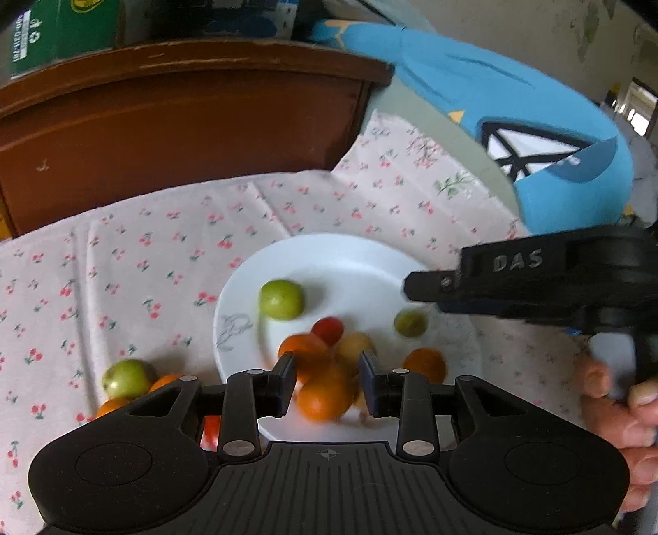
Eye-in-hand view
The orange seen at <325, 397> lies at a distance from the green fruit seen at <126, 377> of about 11.5 cm.
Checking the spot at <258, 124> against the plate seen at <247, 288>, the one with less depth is the plate seen at <247, 288>.
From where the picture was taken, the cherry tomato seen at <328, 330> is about 20.2 cm away.
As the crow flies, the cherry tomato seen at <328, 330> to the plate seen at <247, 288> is 6.8 cm.
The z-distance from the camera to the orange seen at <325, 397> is 15.6 cm.
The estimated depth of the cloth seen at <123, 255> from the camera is 22.4 cm.
